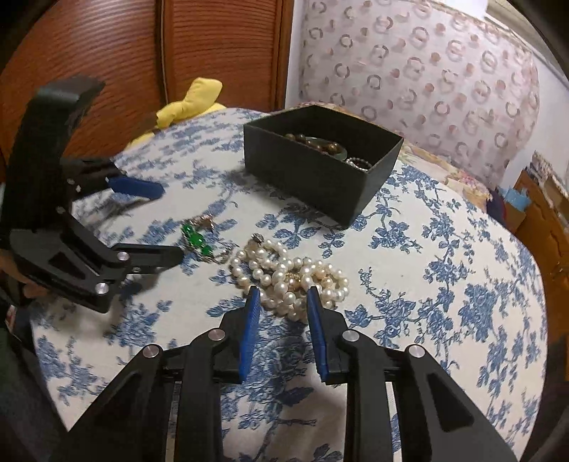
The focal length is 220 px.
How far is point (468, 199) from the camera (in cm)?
76.9
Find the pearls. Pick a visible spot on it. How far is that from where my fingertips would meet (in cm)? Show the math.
Where the fingertips would meet: at (285, 300), depth ≈ 12.9 cm
Pearls: at (288, 277), depth ≈ 14.1 cm
Ahead = object depth − fingertip depth = 14.1 − 12.9 = 1.2 cm
Right of the fingertips ≈ 0.3 cm
Down from the fingertips ≈ -1.2 cm
Total distance = √(ahead² + right² + down²) = √(1.2² + 0.3² + (-1.2)²) = 1.7 cm
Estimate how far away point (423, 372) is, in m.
0.048
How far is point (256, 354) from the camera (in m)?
0.114
